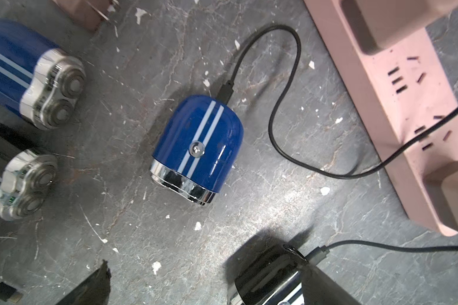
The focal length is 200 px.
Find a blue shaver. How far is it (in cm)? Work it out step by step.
Position in the image: (20, 68)
Edges: (4, 105), (46, 38)
Size in the image = √((46 − 4)² + (105 − 38)²) = 79 px
Real size ≈ 5.2 cm
Depth = focal length × real size ÷ size in the image = 200 × 5.2 ÷ 79 = 13.2 cm
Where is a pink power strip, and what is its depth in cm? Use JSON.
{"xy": [396, 83], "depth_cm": 13.2}
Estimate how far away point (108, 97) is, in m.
0.16
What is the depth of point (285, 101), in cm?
16.1
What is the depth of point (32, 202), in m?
0.15
